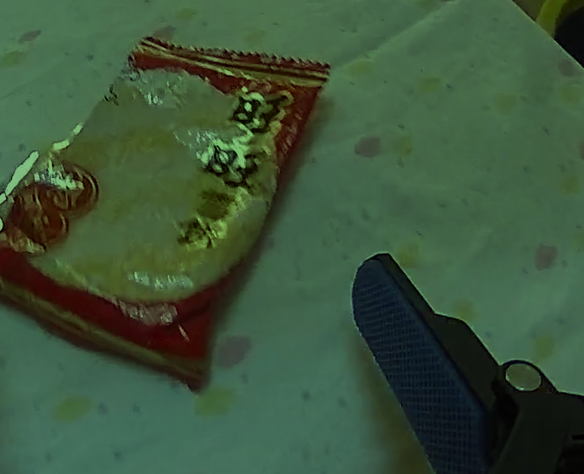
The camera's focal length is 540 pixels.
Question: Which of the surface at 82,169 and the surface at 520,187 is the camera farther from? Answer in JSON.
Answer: {"result": "surface at 520,187"}

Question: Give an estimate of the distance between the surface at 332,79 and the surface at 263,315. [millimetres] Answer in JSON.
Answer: {"result_mm": 85}

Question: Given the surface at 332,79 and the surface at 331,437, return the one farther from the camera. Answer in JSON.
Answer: {"result": "surface at 332,79"}

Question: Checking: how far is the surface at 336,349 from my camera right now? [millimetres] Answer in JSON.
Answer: {"result_mm": 139}

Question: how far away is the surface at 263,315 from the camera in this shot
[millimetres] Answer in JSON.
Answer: {"result_mm": 141}

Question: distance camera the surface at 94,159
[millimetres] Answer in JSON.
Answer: {"result_mm": 146}

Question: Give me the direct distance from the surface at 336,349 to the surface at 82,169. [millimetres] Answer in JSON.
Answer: {"result_mm": 87}

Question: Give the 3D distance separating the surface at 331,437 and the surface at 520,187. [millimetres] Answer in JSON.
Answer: {"result_mm": 97}

